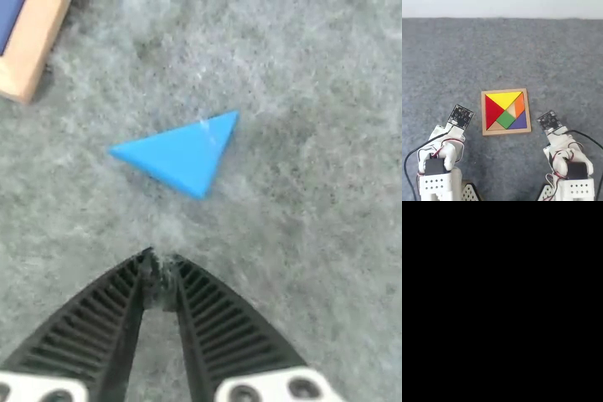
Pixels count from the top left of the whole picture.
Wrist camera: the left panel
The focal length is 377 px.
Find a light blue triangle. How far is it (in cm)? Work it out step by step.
Pixel: (181, 152)
Edges: (173, 128), (193, 196)
Apparent span = √((193 − 173)² + (196 − 128)²) = 71 px
Actual span ≈ 2.3 cm
Distance from the camera = focal length × actual span ÷ apparent span = 377 × 2.3 ÷ 71 = 12.2 cm
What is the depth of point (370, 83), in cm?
15.3
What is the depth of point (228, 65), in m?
0.140
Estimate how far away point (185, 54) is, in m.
0.136
